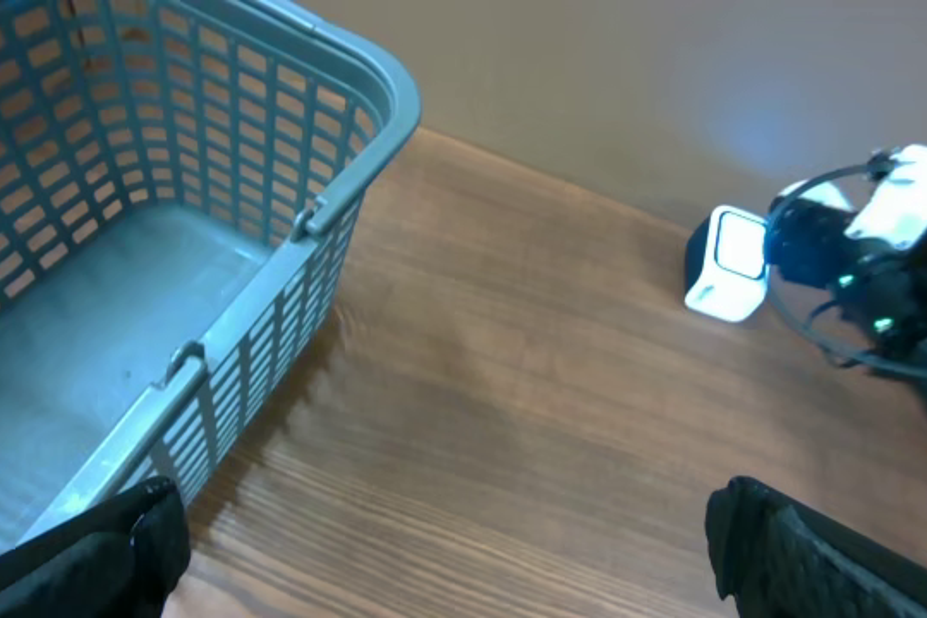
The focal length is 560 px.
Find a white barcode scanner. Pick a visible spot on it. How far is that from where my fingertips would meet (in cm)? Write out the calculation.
Where the fingertips would meet: at (452, 507), depth ≈ 9.5 cm
White barcode scanner: at (723, 256), depth ≈ 69.6 cm
Ahead = object depth − fingertip depth = 69.6 − 9.5 = 60.1 cm
Right of the fingertips ≈ 33.5 cm
Down from the fingertips ≈ -10.1 cm
Total distance = √(ahead² + right² + down²) = √(60.1² + 33.5² + (-10.1)²) = 69.5 cm
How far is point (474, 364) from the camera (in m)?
0.604
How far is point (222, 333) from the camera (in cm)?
25.1
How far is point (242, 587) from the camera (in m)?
0.439
